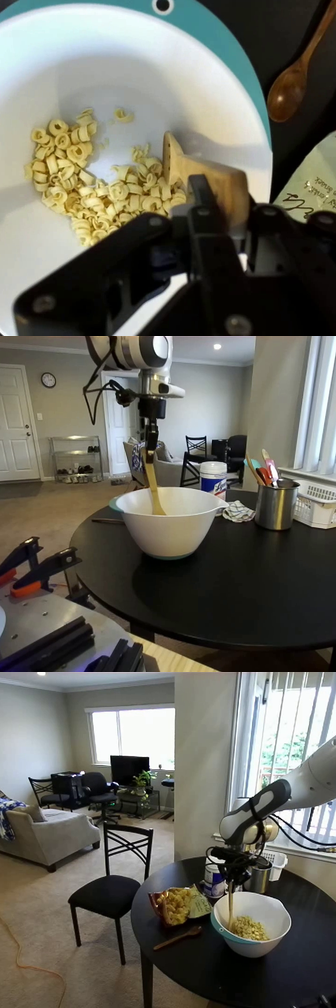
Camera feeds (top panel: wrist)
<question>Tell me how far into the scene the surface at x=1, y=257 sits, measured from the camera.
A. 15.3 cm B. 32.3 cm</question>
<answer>B.</answer>
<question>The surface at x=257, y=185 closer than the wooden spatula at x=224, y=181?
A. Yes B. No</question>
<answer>B.</answer>
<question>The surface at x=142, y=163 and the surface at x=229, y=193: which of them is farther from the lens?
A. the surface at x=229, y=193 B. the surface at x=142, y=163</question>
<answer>B.</answer>
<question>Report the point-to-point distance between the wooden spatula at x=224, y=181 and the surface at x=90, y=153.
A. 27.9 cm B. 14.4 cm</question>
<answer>A.</answer>
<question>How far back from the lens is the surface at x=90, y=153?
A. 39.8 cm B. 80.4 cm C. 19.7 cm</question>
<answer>A.</answer>
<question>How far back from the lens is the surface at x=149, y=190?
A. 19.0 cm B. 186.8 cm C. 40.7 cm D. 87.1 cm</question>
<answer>C.</answer>
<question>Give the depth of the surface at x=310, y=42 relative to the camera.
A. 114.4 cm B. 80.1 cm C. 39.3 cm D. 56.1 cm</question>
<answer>C.</answer>
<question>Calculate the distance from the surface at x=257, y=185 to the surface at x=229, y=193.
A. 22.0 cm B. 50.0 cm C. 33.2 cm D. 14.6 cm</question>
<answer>D.</answer>
